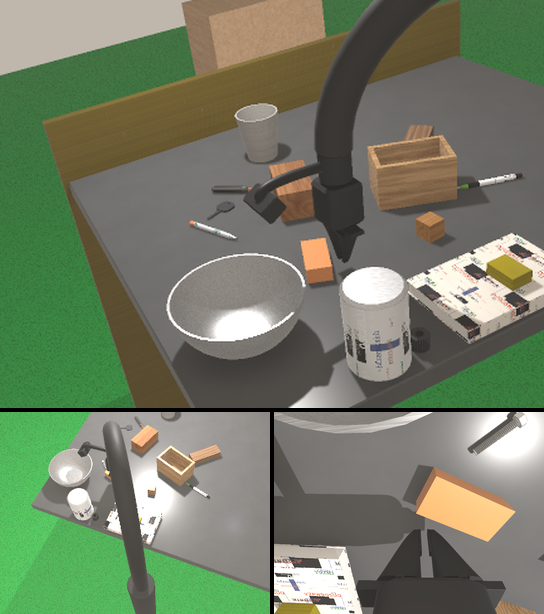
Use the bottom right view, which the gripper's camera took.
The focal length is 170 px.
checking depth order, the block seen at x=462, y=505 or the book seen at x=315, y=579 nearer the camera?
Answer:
The block.
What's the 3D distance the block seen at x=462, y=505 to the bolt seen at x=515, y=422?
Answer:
~67 mm.
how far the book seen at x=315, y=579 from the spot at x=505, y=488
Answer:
~226 mm.
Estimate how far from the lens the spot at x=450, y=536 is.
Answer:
~180 mm.
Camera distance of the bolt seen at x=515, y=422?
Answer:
~115 mm.
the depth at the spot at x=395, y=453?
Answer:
~137 mm.
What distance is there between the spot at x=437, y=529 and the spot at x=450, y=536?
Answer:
~18 mm.
